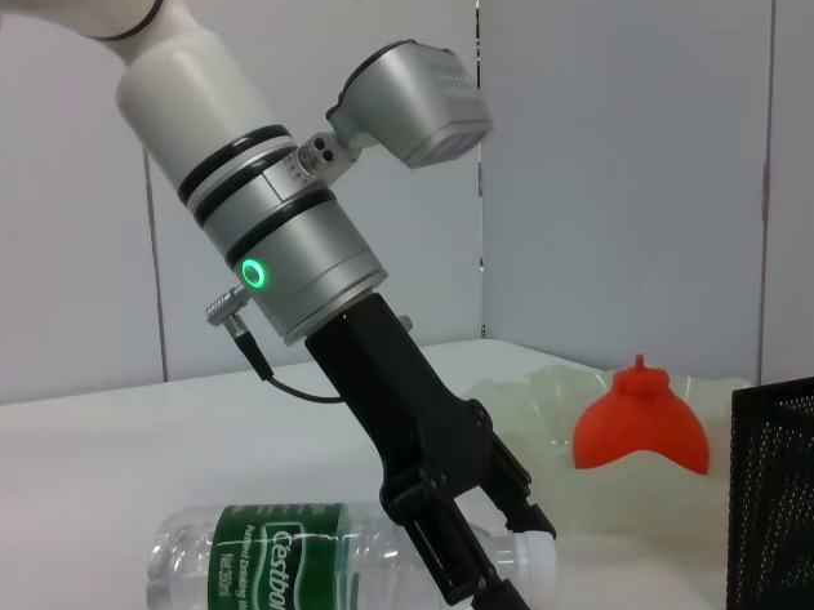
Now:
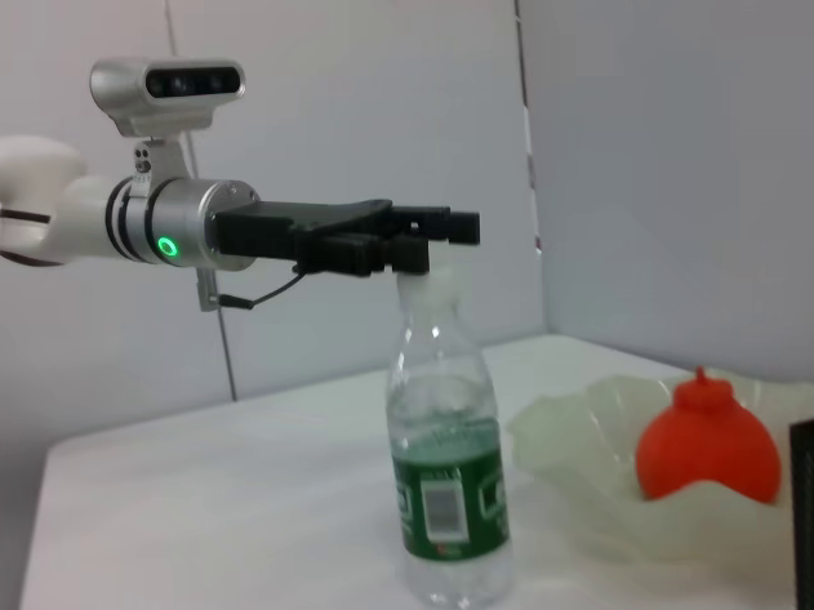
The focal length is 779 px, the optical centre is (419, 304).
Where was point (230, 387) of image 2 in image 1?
[162, 367]
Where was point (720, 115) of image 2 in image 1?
[663, 131]
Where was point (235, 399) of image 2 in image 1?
[166, 379]
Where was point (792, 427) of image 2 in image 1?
[736, 393]
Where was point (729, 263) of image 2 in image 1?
[663, 273]
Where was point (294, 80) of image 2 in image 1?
[252, 64]
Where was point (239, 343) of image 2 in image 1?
[175, 324]
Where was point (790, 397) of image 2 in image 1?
[718, 391]
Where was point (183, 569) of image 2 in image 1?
[116, 528]
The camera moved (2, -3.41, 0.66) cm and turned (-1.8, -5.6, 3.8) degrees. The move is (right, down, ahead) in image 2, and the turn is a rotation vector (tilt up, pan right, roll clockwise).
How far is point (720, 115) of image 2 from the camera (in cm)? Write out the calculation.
In image 1: (663, 131)
Lens distortion: small
Corrected for the turn = (663, 131) rotated by (1.8, 5.6, -3.8) degrees = (738, 79)
Shift in y = 79 − 115 = -36 px
Pixels from centre = 79 − 304 = -225 px
Depth = (focal length × move down − pixels from centre × move ahead) ÷ shift = (779 × (-3.41) − (-225) × 0.66) ÷ (-36) = (-2656.39 − (-148.5)) ÷ (-36) = -2507.89 ÷ (-36) = 69.7 cm
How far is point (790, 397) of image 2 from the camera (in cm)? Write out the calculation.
In image 1: (718, 391)
Lens distortion: small
Corrected for the turn = (718, 391) rotated by (1.8, 5.6, -3.8) degrees = (813, 346)
Shift in y = 346 − 397 = -51 px
Pixels from centre = 346 − 304 = 42 px
Depth = (focal length × move down − pixels from centre × move ahead) ÷ shift = (779 × (-3.41) − 42 × 0.66) ÷ (-51) = (-2656.39 − 27.72) ÷ (-51) = -2684.11 ÷ (-51) = 52.6 cm
